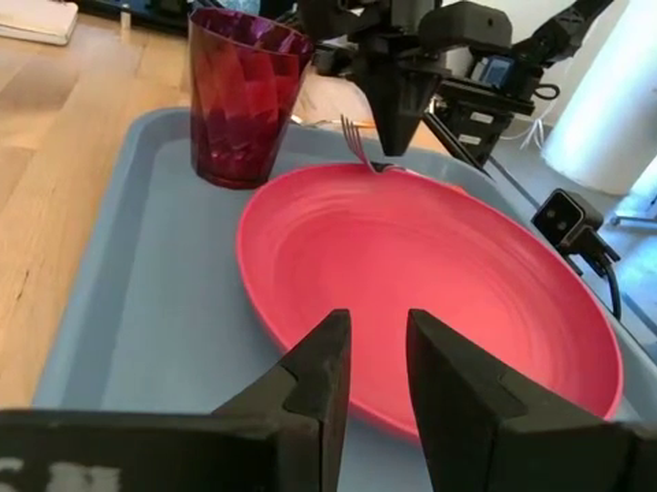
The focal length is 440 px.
Checking: how far is pixel (41,26) from my camera right now?
Answer:
Approx. 492 mm
what is distance between pixel (646,357) and pixel (41,26)
Answer:
Approx. 653 mm
From where this photo was taken, how far away is pixel (646,357)?
Answer:
Approx. 294 mm
At what distance from the camera does pixel (468,366) appear?
Answer:
Approx. 74 mm
is the camera less than 250 mm away from pixel (34,140)
Reply YES or NO.
Answer:
NO
I need to know which is nearer the camera, pixel (578,394) or pixel (612,100).
Answer:
Pixel (578,394)
If I'm looking through this camera, how far away is pixel (108,175)?
Answer:
Approx. 335 mm
